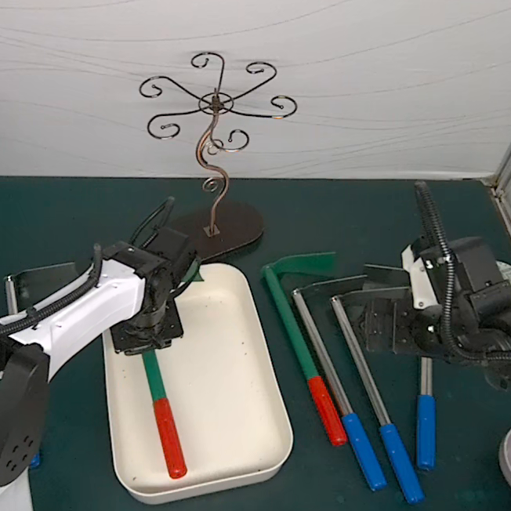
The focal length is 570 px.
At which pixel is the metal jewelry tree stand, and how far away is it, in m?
(214, 101), 0.909 m
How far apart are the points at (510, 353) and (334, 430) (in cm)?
41.8
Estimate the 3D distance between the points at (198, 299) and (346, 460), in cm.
35.8
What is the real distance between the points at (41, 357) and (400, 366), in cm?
67.0
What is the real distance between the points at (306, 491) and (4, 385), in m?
0.532
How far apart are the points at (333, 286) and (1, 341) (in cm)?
65.8
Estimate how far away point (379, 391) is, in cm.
91.9
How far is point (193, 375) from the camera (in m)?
0.957
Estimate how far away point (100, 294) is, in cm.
60.0
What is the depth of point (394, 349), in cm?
67.9
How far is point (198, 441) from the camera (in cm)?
87.6
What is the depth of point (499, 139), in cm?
119.7
